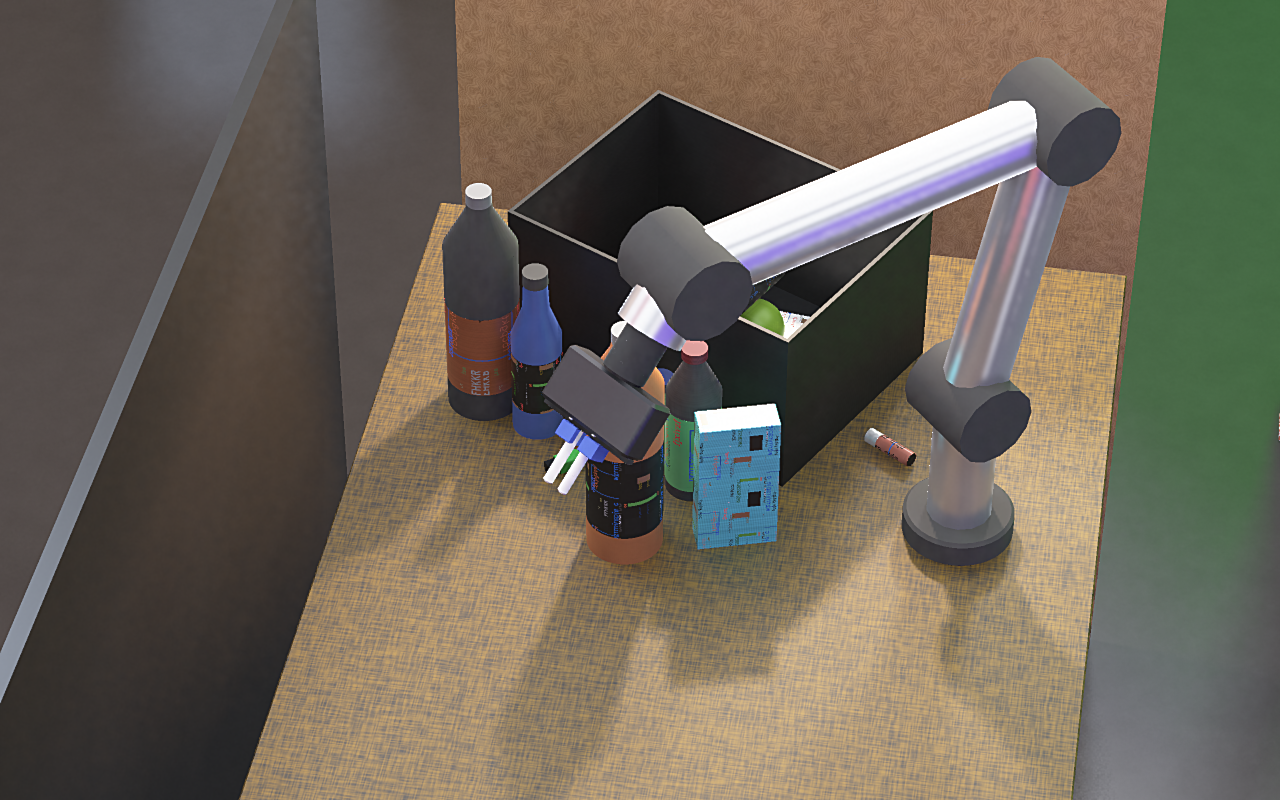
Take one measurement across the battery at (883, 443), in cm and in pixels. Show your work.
Real span ≈ 6.8 cm
Opposite edges: (866, 433), (913, 461)
Apparent span = √((913 − 866)² + (461 − 433)²) = 55 px
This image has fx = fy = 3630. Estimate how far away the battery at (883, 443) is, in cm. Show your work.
Distance from the camera = focal length × real span / apparent span = 3630 × 6.8 / 55 = 448.8 cm
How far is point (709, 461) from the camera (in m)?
4.053
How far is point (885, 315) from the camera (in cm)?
426.8
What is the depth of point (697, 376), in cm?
409.7
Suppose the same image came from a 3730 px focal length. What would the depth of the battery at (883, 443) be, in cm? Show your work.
Distance from the camera = focal length × real span / apparent span = 3730 × 6.8 / 55 = 461.2 cm
